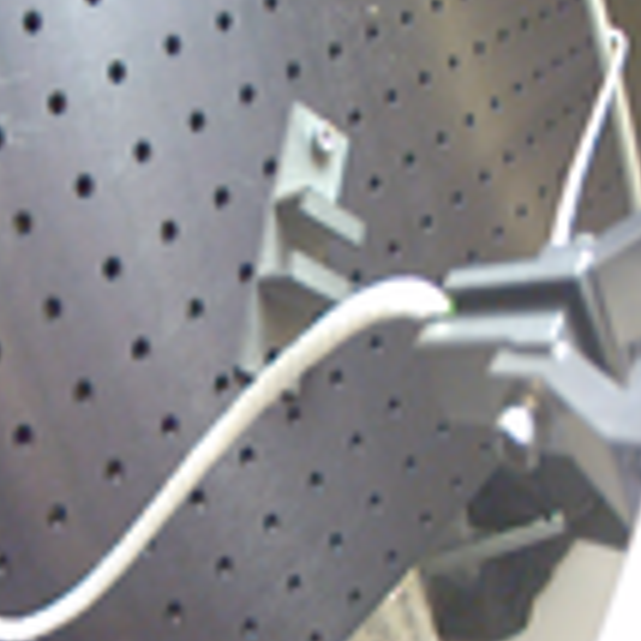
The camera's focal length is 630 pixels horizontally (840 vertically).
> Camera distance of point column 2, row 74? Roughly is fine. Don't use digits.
twenty centimetres
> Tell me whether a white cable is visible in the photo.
Yes, a white cable is visible.
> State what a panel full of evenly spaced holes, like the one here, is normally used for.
Mounting tools or fixtures
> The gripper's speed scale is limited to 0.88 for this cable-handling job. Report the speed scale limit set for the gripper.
0.88
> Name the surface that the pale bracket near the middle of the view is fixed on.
The dark perforated panel
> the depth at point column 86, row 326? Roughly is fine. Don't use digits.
twenty-one centimetres
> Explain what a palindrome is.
A palindrome is a word or phrase that reads the same forwards and backwards.
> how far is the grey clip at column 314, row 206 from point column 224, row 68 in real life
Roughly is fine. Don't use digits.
six centimetres
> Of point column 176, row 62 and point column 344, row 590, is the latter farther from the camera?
yes
